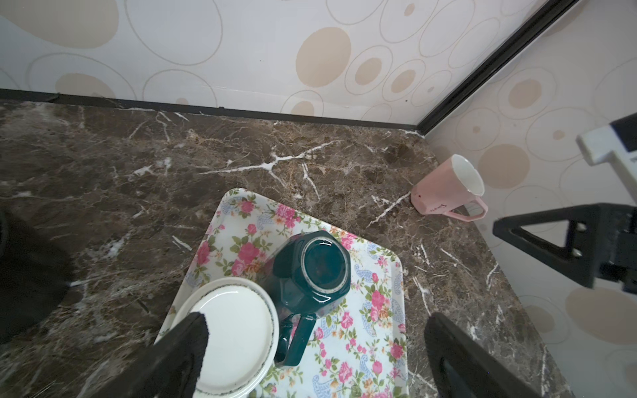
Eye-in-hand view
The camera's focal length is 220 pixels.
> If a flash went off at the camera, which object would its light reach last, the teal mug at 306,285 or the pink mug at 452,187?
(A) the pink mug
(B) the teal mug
(A)
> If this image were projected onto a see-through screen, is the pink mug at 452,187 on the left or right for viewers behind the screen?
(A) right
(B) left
(B)
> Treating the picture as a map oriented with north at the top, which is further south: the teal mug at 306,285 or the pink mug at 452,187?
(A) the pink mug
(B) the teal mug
(B)
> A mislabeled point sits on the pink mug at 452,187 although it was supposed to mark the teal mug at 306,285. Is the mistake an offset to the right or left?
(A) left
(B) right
(B)
